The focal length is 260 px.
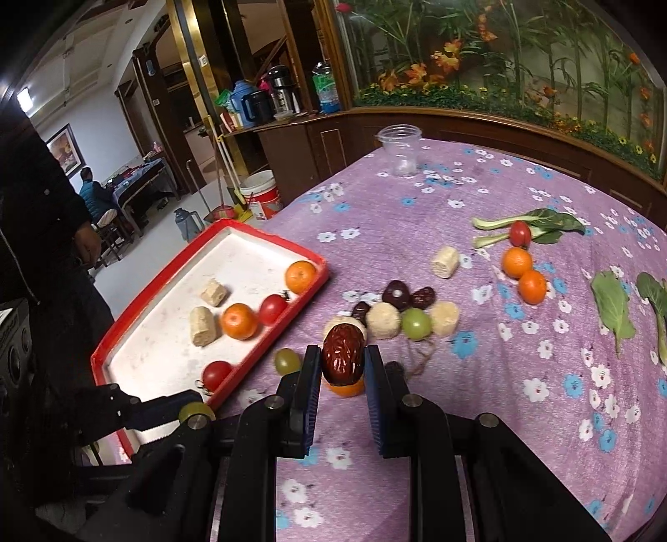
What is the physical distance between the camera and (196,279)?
0.316 m

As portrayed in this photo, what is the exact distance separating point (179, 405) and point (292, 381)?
102 millimetres

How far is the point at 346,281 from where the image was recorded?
0.282m

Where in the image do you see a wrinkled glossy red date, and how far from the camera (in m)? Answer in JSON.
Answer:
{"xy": [344, 359], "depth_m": 0.111}

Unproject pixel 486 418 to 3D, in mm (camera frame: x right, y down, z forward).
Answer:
(48, 43, 66)

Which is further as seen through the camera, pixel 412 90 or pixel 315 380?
pixel 412 90

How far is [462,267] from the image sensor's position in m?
0.263

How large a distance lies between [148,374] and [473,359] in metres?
0.343

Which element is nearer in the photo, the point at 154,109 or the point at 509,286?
the point at 509,286

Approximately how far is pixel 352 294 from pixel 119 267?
10.839 ft

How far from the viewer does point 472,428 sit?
0.217ft

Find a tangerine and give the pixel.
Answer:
(346, 390)

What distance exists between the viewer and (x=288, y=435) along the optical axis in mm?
69

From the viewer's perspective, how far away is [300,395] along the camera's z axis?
82 millimetres

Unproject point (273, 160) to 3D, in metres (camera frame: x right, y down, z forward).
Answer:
(-0.443, -0.839, 1.520)

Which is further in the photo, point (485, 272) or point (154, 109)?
point (154, 109)

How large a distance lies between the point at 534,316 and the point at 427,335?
0.118 metres

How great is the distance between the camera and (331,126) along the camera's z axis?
4.010ft

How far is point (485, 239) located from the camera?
275 millimetres

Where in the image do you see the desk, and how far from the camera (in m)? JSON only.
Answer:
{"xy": [480, 400], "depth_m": 0.165}
